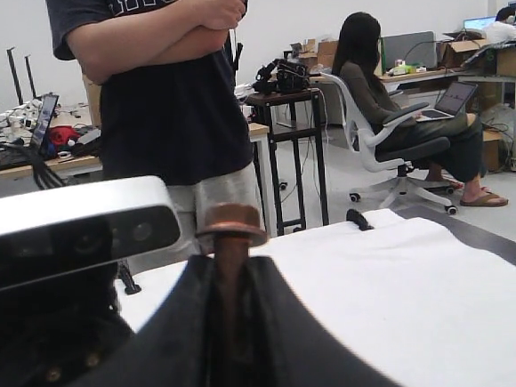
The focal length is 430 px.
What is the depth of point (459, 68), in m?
3.413
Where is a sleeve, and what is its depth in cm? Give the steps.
Position in the image: (76, 4)
Edges: (49, 17), (109, 7)
Size in pixels = √((109 − 49)² + (17 − 7)²) = 61 px
Physical size ≈ 12.1 cm
Depth = focal length × physical size ÷ size in pixels = 430 × 12.1 ÷ 61 = 85.3 cm
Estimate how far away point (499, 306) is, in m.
0.509
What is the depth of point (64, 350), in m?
0.162
